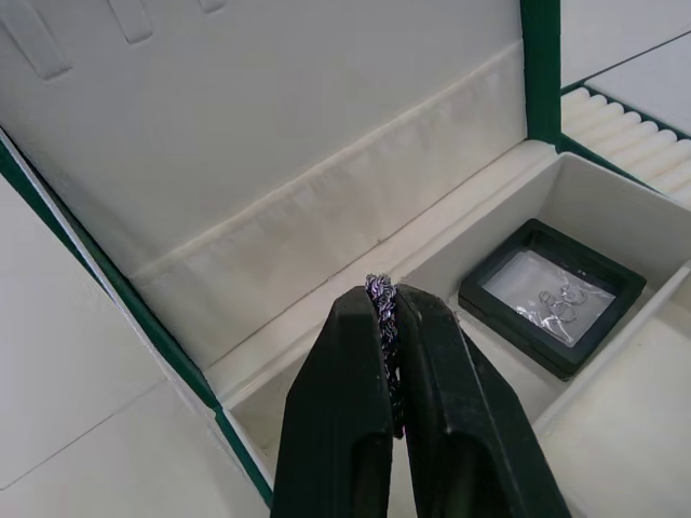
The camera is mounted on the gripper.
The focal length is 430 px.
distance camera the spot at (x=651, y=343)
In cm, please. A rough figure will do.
In camera coordinates, the spot at (x=651, y=343) has a depth of 23 centimeters.

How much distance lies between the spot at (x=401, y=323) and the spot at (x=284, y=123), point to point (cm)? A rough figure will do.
Going straight from the spot at (x=401, y=323) to the spot at (x=284, y=123) covers 11 centimeters.

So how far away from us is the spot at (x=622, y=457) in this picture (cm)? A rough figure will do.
The camera is separated from the spot at (x=622, y=457) by 20 centimeters.

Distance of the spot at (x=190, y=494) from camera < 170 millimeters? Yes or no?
No

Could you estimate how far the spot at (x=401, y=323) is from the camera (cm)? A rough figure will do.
Looking through the camera, the spot at (x=401, y=323) is about 8 centimeters away.

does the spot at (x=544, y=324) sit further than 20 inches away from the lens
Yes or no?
No

